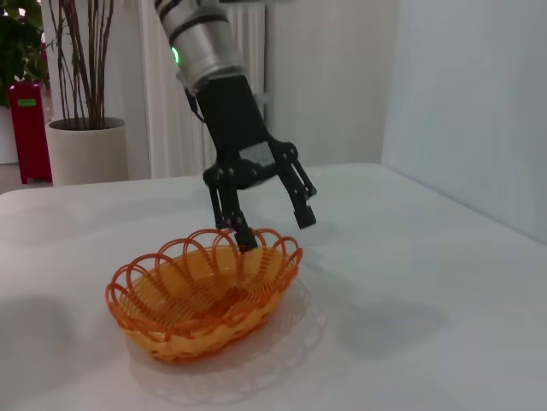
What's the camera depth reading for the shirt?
not found
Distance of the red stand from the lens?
approx. 274.0 centimeters
